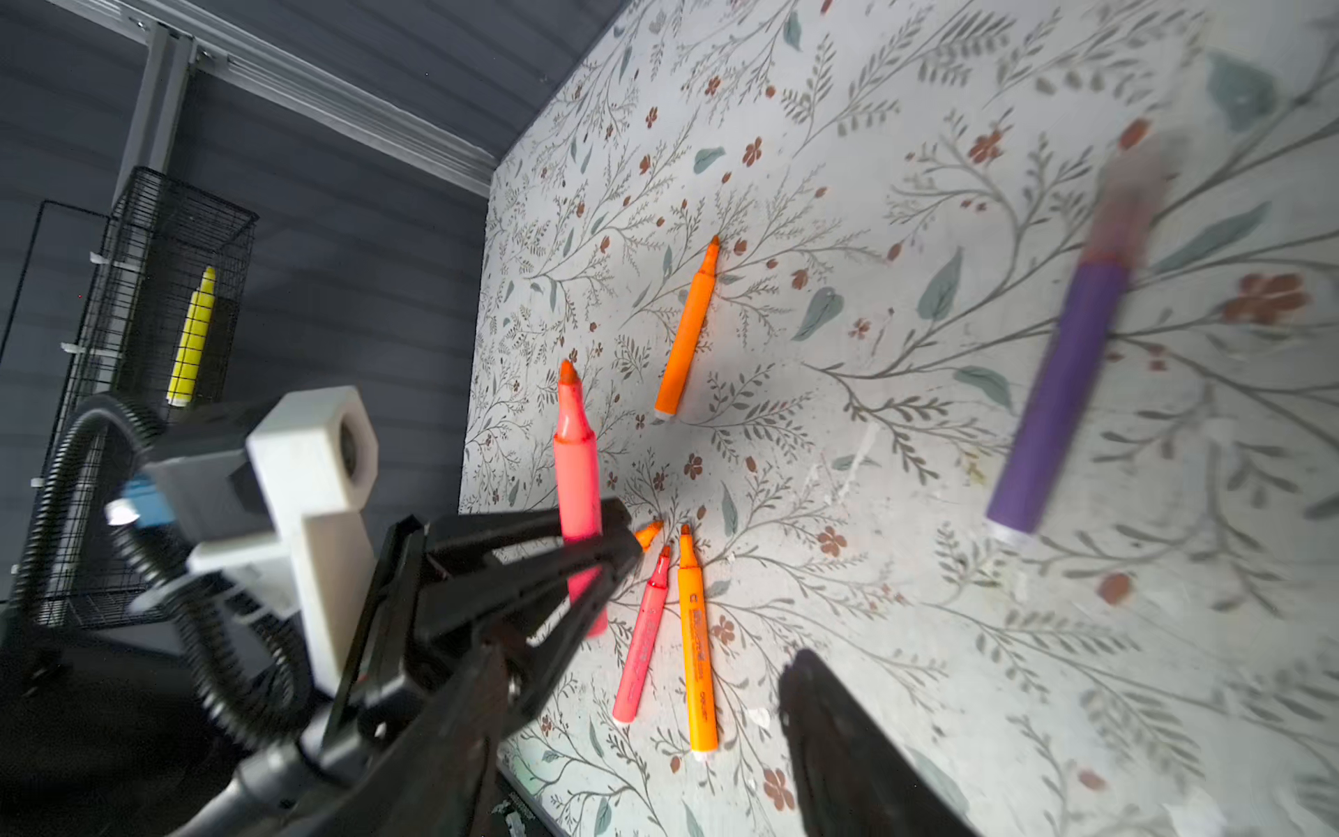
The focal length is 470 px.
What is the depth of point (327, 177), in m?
0.639
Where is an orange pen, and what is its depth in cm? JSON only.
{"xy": [704, 283], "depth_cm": 31.7}
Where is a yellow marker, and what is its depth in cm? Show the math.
Pixel: (202, 298)
Opposite edges: (177, 406), (208, 267)
Size in pixels = sqrt((208 - 177)^2 + (406 - 267)^2) = 142 px
Real size: about 12.3 cm
Depth = focal length * real size / size in pixels = 470 * 12.3 / 142 = 40.7 cm
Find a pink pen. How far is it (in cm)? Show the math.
Pixel: (657, 588)
Opposite edges: (621, 723), (669, 544)
Size in pixels = sqrt((669 - 621)^2 + (723 - 544)^2) = 185 px
Real size: about 12.1 cm
Depth = focal length * real size / size in pixels = 470 * 12.1 / 185 = 30.7 cm
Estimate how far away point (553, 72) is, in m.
0.606
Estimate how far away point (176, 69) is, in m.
0.536
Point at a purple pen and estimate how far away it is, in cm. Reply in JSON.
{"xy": [1132, 184], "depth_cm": 16.5}
